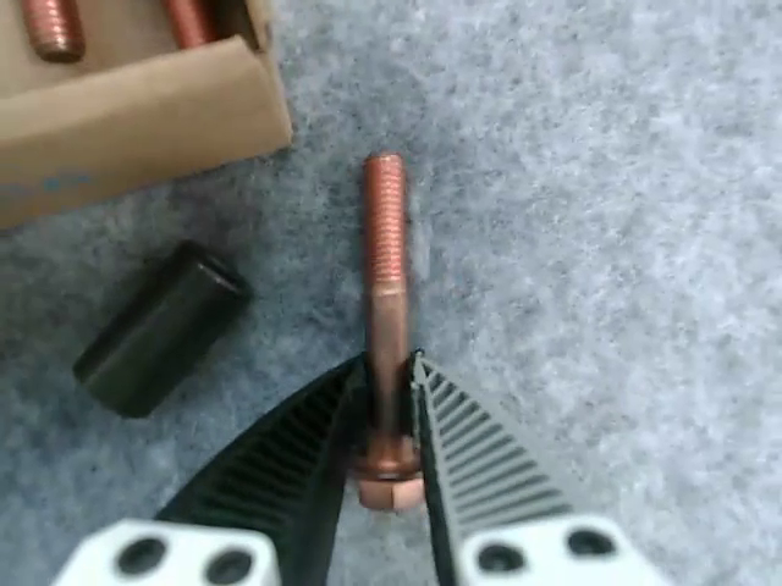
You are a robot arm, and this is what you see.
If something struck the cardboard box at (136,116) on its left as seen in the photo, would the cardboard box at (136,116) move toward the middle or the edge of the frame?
the middle
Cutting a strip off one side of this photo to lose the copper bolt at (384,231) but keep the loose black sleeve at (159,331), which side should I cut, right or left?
right
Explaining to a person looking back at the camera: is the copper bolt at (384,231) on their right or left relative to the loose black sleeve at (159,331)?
left
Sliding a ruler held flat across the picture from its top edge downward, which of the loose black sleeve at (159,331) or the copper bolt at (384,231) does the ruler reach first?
the copper bolt
